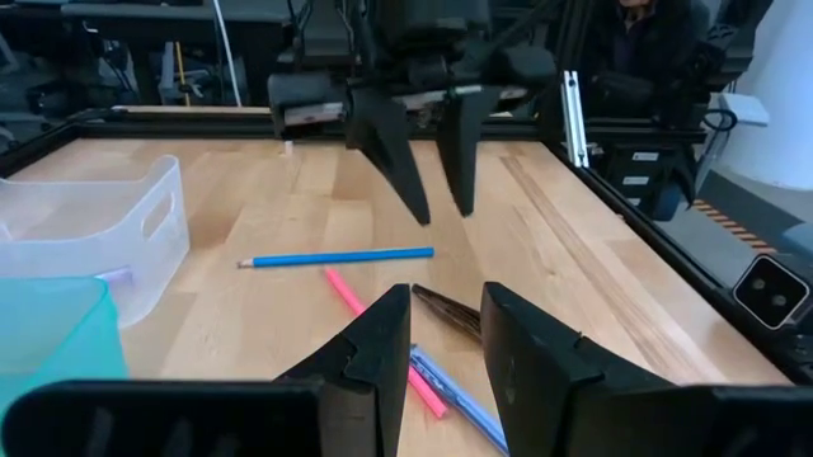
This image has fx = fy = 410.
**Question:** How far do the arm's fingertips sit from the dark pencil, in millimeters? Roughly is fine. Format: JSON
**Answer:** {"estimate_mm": 206}

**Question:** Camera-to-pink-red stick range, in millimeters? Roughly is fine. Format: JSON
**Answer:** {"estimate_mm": 247}

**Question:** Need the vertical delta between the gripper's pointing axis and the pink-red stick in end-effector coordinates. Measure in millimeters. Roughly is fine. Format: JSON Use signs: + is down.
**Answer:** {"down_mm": 120}

